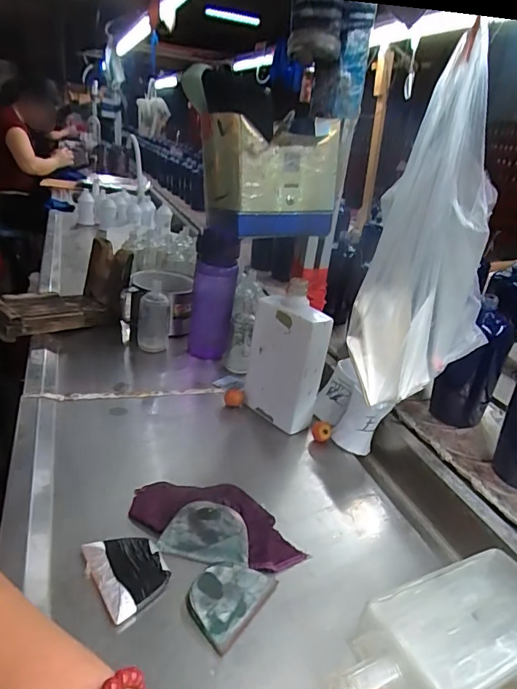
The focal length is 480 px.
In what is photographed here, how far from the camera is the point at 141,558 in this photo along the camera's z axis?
0.435 m

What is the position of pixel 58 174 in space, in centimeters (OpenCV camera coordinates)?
(-105.2, -89.5, 250.3)

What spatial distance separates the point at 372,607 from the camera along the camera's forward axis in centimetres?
37.9

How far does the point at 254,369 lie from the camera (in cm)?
71.1

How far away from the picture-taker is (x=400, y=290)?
0.458m

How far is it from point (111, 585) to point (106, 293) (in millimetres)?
648

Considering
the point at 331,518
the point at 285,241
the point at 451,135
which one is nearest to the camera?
the point at 451,135

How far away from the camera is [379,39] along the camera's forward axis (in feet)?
6.356

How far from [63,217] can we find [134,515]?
5.230 ft

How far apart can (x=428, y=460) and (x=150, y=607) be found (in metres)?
0.370

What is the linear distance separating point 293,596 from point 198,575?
0.295 ft

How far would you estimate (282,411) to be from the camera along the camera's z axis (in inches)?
26.65

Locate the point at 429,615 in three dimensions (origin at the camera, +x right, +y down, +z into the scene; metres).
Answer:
(0.136, 0.215, 0.378)

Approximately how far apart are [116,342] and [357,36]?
1.970ft

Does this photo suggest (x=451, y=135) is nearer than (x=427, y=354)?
Yes

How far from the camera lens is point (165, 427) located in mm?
661

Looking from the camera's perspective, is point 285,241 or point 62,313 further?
point 285,241

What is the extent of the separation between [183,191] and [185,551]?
2283 mm

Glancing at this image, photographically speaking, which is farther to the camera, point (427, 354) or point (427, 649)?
point (427, 354)

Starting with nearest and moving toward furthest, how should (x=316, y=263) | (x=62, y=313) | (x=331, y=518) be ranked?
1. (x=331, y=518)
2. (x=316, y=263)
3. (x=62, y=313)

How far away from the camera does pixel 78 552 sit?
0.446 meters

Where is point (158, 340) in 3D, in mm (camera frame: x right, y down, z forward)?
(-180, -7, 853)

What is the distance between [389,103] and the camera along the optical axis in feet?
6.443
